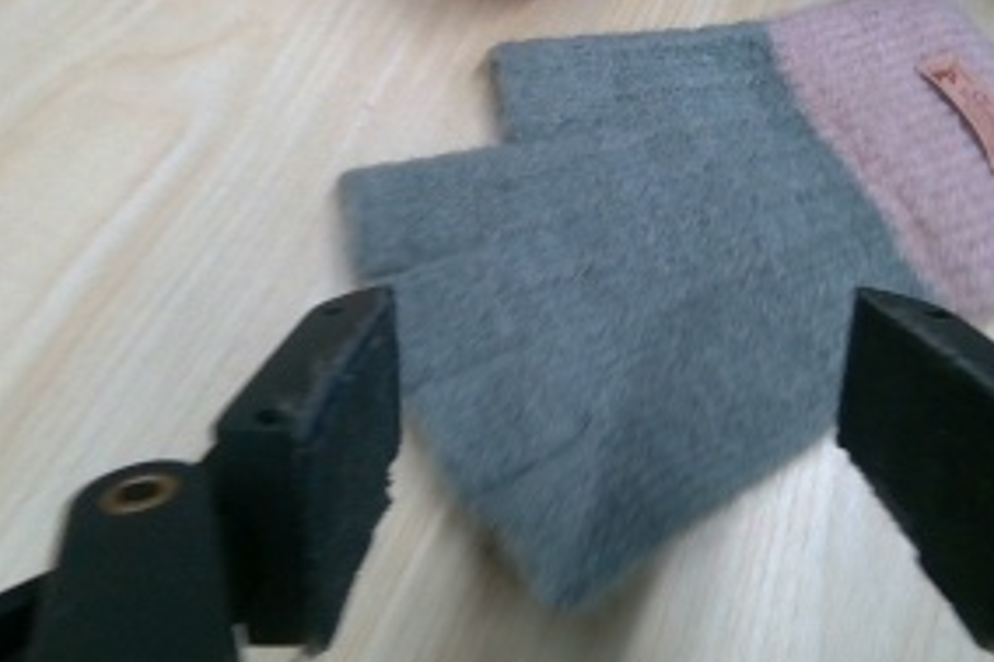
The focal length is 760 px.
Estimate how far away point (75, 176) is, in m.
0.152
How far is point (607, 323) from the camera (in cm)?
14.2
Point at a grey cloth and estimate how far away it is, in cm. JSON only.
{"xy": [624, 267], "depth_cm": 14.6}
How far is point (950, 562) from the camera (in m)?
0.078
